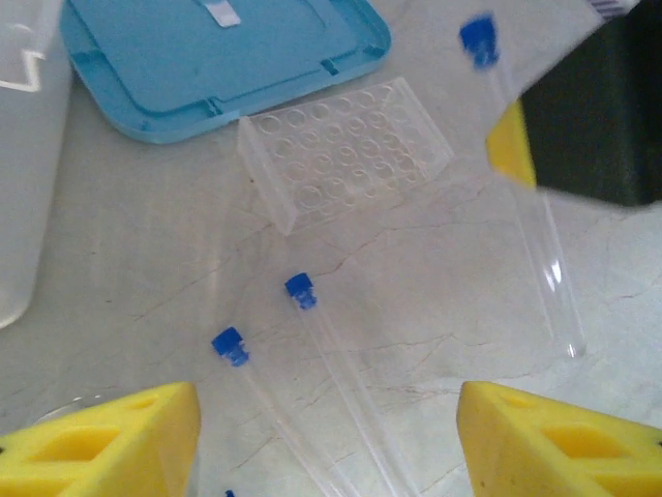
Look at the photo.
1. As the camera sees it, are both 'the gripper isn't left of the held tube seen at (542, 244)' and 'the held tube seen at (542, 244) isn't right of the gripper' true? Return JSON.
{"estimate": "no"}
2. To move the held tube seen at (542, 244) away from the middle of the image, do I slide it right or left? Return JSON.
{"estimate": "right"}
